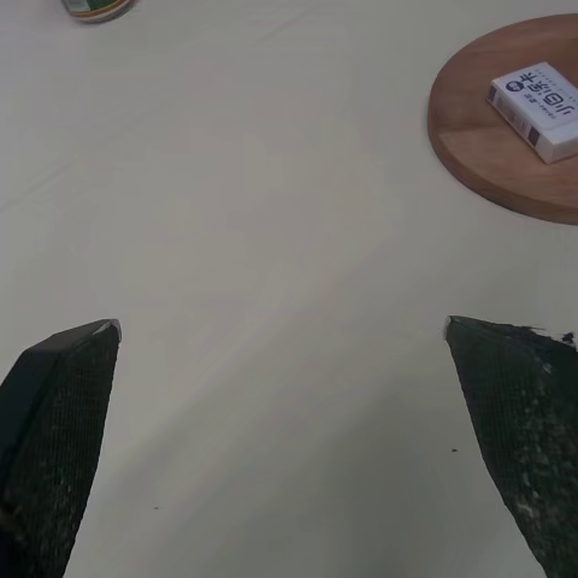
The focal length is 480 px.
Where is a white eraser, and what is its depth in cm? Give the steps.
Location: (555, 119)
Opposite edges: (522, 138), (573, 87)
Size in the image = sqrt((573 - 522)^2 + (138 - 87)^2) = 72 px
Actual size ≈ 3.2 cm
Depth = focal length * actual size / size in the image = 480 * 3.2 / 72 = 21.3 cm
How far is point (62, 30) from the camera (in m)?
0.416
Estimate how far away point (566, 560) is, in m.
0.065
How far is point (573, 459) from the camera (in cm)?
6.4
